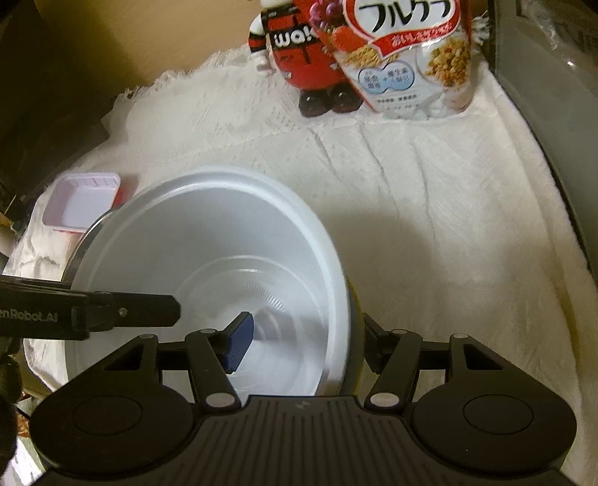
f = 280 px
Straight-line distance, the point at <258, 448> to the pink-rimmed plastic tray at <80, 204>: 0.56m.
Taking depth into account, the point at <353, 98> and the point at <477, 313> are 0.29m apart.
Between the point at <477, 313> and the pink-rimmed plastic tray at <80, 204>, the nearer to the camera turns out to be the point at <477, 313>.
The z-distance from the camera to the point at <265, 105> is 0.38m.
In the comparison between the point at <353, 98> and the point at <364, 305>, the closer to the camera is the point at <364, 305>.
